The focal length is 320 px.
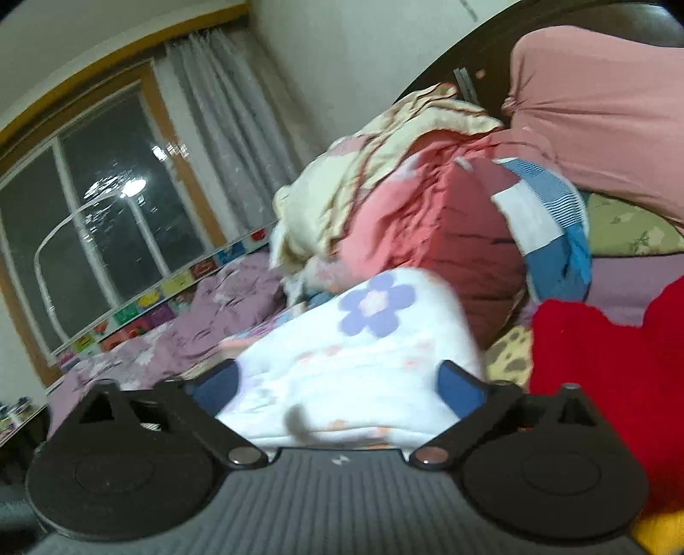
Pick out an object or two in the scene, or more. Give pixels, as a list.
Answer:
- red garment (599, 384)
- pink pillow (599, 111)
- window (86, 214)

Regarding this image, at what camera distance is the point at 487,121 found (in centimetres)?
51.2

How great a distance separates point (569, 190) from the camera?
0.317 meters

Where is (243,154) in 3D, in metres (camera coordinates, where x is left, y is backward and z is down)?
(0.513, -1.555, -0.722)

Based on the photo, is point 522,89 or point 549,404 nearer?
point 549,404

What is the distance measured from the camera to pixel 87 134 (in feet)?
4.345

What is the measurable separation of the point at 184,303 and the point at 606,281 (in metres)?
1.688

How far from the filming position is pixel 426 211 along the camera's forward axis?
442 mm

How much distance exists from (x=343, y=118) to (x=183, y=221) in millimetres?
1005

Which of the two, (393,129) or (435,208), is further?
(393,129)

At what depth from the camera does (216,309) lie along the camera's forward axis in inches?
53.87

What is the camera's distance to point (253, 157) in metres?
1.583

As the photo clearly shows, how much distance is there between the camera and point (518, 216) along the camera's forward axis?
0.339m

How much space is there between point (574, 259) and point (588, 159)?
0.635ft

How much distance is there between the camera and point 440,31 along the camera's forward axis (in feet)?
2.243

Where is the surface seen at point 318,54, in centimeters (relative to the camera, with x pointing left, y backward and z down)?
(9.7, -122.0, -112.1)

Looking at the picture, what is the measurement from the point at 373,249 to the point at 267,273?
38.15 inches

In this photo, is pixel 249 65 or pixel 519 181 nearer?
pixel 519 181
